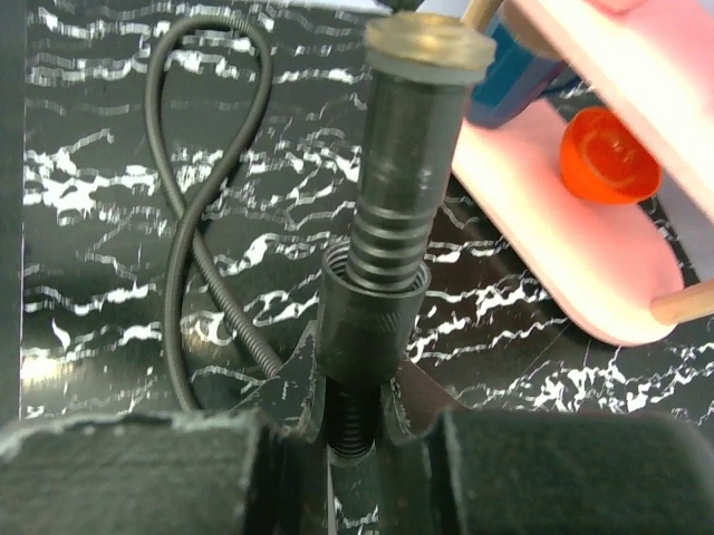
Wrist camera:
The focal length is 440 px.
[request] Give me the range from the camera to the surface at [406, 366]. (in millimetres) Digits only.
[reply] 100
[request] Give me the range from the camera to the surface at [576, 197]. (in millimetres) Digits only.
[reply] 482
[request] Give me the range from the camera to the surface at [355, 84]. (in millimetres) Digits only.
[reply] 494
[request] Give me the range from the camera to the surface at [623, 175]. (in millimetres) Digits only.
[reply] 461
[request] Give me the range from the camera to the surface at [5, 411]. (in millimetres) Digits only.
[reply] 291
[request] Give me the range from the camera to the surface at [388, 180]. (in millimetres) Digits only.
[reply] 67
